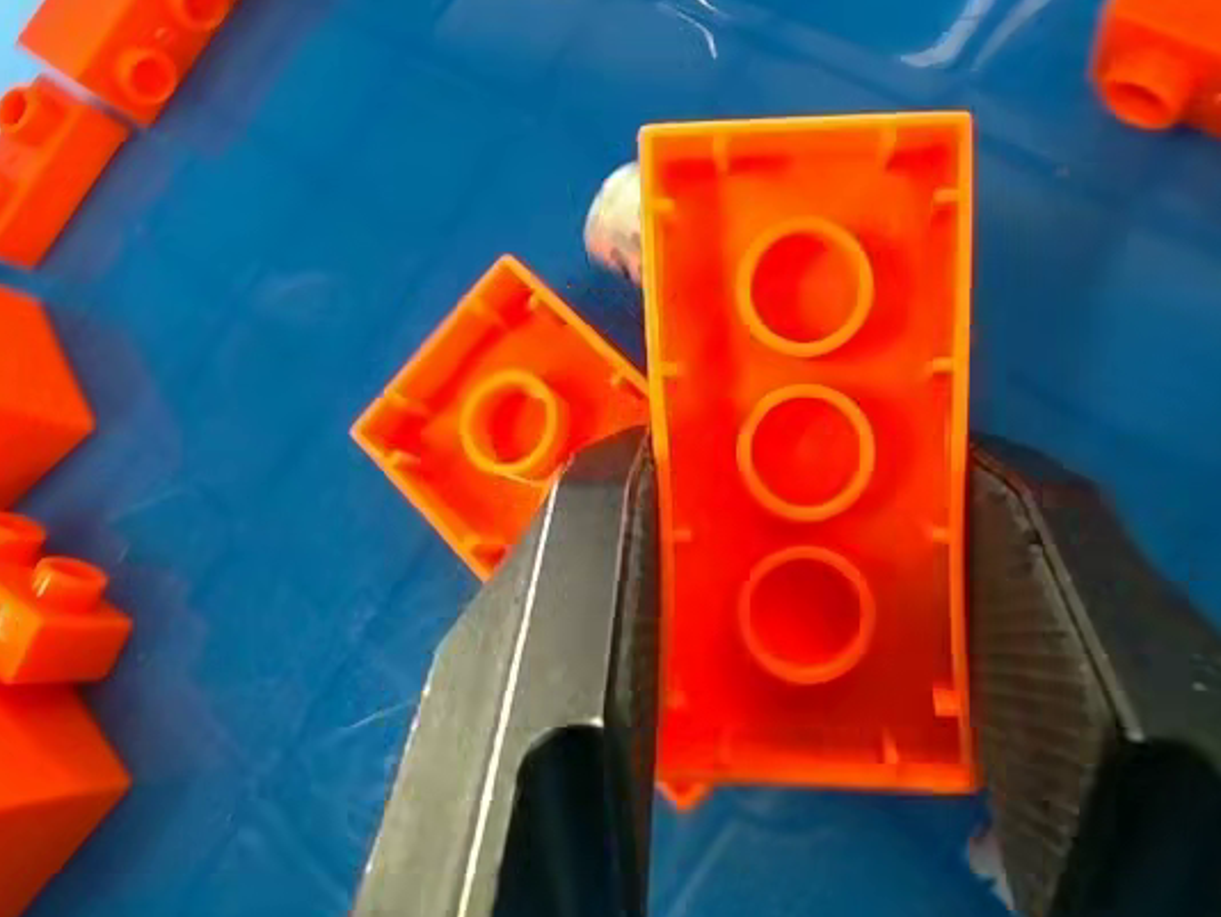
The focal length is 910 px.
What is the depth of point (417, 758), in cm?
6.0
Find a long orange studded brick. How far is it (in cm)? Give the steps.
Pixel: (810, 444)
Opposite edges: (805, 120), (824, 785)
Size in pixels = sqrt((824 - 805)^2 + (785 - 120)^2) = 665 px
True size: about 6.5 cm
Distance from the camera = focal length * true size / size in pixels = 910 * 6.5 / 665 = 8.9 cm
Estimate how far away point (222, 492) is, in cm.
13.1
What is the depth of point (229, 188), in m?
0.15
